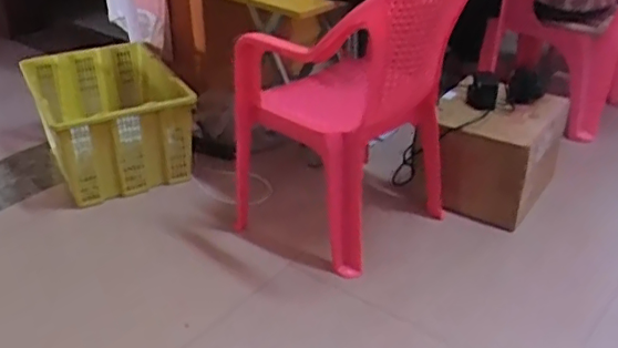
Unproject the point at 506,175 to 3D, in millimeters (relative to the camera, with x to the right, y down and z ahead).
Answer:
(390, 3, 1297)

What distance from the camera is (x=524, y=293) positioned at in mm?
1461

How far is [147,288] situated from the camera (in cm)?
130.1

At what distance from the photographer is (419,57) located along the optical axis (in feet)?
3.87

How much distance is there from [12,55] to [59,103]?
1.983 feet

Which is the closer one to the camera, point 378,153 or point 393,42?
point 393,42

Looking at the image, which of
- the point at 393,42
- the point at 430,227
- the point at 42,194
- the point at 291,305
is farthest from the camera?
the point at 42,194

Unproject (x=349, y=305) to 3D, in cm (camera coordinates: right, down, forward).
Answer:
(7.8, 25.4, 127.3)

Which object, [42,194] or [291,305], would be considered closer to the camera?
[291,305]

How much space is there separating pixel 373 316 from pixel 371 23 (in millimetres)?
539

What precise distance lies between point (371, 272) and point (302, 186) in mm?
275

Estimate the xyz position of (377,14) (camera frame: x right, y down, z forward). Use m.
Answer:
(0.112, -0.262, 1.085)

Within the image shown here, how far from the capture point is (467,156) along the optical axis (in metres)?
1.36

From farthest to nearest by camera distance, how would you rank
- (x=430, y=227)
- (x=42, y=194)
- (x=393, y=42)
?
(x=42, y=194)
(x=430, y=227)
(x=393, y=42)

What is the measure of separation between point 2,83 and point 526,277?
6.032ft

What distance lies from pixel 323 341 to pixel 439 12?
0.64 m

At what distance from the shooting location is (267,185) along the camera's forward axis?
1.63m

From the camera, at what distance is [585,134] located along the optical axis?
1.70 m

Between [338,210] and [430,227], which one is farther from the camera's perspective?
[430,227]

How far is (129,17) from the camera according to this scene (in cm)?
193.7

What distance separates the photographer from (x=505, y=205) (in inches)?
53.46

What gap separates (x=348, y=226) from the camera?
1.32m

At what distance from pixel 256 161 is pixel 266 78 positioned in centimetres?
22.4
